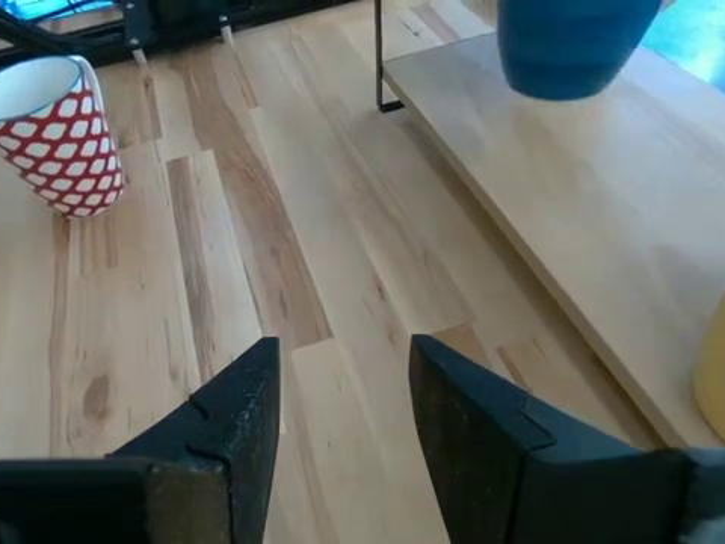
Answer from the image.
Gripper's trailing side when heading for the blue mug at pixel column 568, row 38, camera view: right or left? Format: JSON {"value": "left"}
Turn the image a quarter turn anticlockwise: which of the blue mug at pixel column 568, row 38 or the patterned mug at pixel column 77, row 176 is then nearer the right-hand edge? Format: JSON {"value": "the patterned mug"}
Rebuilding this photo as paper cutout layers, should the blue mug at pixel column 568, row 38 be placed behind the patterned mug at pixel column 77, row 176? Format: JSON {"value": "no"}
When laying out callouts, which side of the blue mug at pixel column 568, row 38, left or right, is farther from the gripper? Format: JSON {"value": "right"}
Assuming they are the same real size, which would fill less of this camera's frame, the blue mug at pixel column 568, row 38 or the patterned mug at pixel column 77, row 176? Format: JSON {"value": "the patterned mug"}
